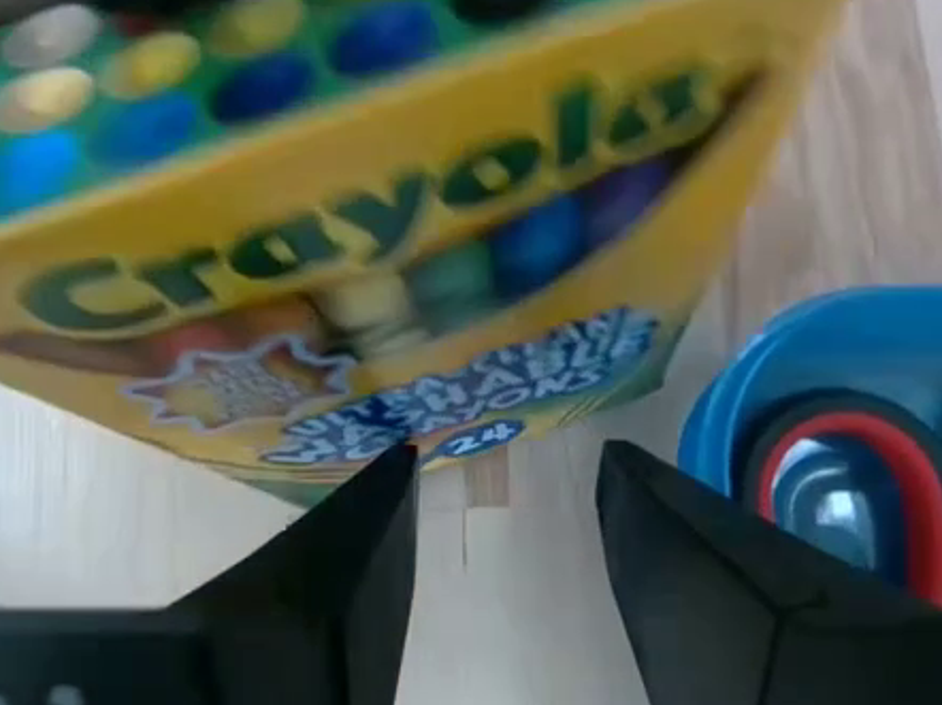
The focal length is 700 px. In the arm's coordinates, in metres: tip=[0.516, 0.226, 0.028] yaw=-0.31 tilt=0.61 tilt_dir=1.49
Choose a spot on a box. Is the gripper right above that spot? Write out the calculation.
Box: at (335, 205)
Spot straight below the gripper: (517, 484)
Error right in the picture: about -0.008 m
Error up in the picture: about 0.014 m
Picture right, in the arm's axes = (cos(yaw), sin(yaw)) = (cos(-0.31), sin(-0.31)) = (0.952, -0.305)
Picture up, in the arm's axes = (-sin(yaw), cos(yaw)) = (0.305, 0.952)
Move = error right * picture right + error up * picture up = -0.008 * (0.952, -0.305) + 0.014 * (0.305, 0.952) = (-0.003, 0.016) m
New position = tip + move = (0.516, 0.226) + (-0.003, 0.016) = (0.513, 0.242) m
Distance to move = sqrt((-0.003)^2 + 0.016^2) = 0.016 m
Lined up (within 0.02 m)? 0.016 < 0.02, so yes
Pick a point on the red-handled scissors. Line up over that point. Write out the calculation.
Red-handled scissors: at (855, 490)
Spot straight below the gripper: (517, 484)
Error right in the picture: about 0.061 m
Error up in the picture: about -0.001 m
Picture right, in the arm's axes = (cos(yaw), sin(yaw)) = (cos(-0.31), sin(-0.31)) = (0.952, -0.305)
Picture up, in the arm's axes = (-sin(yaw), cos(yaw)) = (0.305, 0.952)
Move = error right * picture right + error up * picture up = 0.061 * (0.952, -0.305) + (-0.001) * (0.305, 0.952) = (0.058, -0.020) m
New position = tip + move = (0.516, 0.226) + (0.058, -0.020) = (0.574, 0.206) m
Distance to move = sqrt(0.058^2 + (-0.020)^2) = 0.061 m
Already lined up (within 0.02 m)? 0.061 >= 0.02, so no
